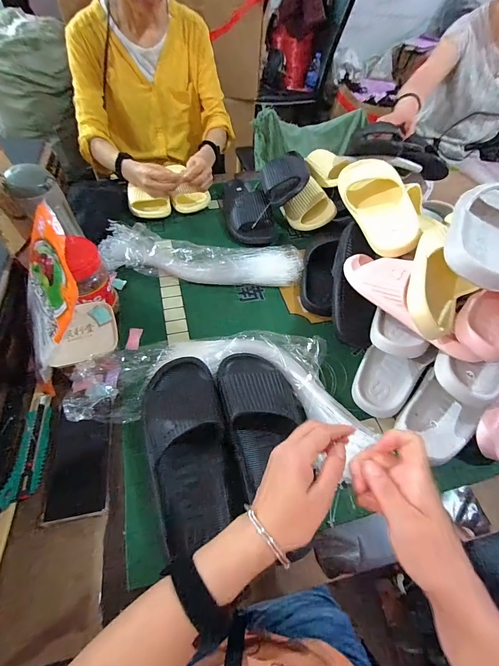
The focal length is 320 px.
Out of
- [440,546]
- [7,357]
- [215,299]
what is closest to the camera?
[440,546]

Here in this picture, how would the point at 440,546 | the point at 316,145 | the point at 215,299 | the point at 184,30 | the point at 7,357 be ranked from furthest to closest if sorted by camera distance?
the point at 316,145 > the point at 184,30 > the point at 215,299 > the point at 7,357 > the point at 440,546

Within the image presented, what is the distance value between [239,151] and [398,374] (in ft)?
4.621

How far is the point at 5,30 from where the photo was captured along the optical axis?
1491 millimetres

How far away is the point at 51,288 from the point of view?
1.461ft

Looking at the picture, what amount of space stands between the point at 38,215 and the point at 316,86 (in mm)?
2290

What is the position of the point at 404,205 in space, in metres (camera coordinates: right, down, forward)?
(0.285, -0.235, 0.582)

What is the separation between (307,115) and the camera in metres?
2.191

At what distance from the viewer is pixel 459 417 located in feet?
1.619

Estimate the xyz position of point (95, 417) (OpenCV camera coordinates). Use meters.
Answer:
(-0.208, 0.114, 0.428)

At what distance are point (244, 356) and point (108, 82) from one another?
0.870 m

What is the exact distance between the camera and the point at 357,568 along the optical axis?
39.4 centimetres

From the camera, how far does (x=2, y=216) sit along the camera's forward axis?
0.483 metres

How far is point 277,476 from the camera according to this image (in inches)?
11.10

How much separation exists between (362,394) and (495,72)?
4.150 ft

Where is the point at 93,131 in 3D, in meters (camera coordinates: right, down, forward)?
(-0.412, -0.531, 0.832)

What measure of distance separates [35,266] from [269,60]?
2239 mm

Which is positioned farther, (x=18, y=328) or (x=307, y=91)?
(x=307, y=91)

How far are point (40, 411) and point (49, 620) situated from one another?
0.823 ft

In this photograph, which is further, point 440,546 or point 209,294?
point 209,294

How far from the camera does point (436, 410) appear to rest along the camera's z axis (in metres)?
0.508

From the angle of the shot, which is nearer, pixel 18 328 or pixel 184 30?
pixel 18 328

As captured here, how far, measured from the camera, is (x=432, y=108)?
3.775 ft
